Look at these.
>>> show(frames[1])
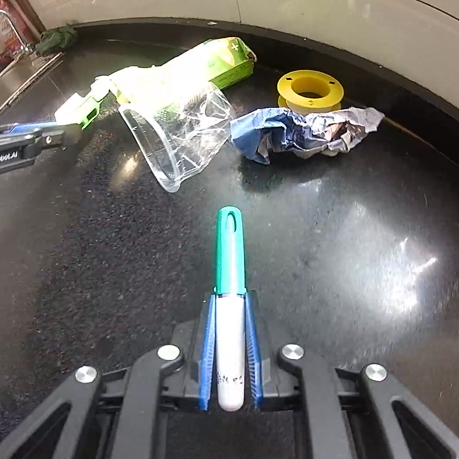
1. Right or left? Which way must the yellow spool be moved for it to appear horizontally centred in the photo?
left
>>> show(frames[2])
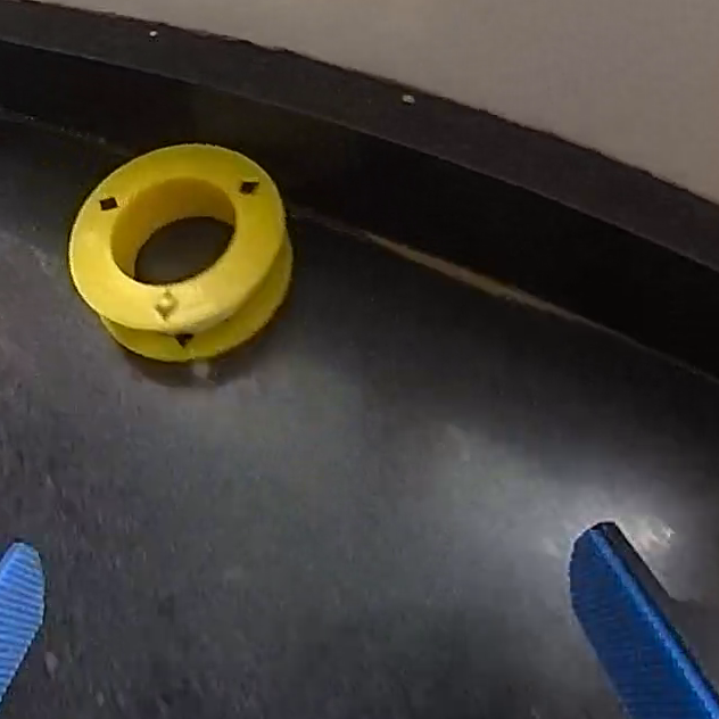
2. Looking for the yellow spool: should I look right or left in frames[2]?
left
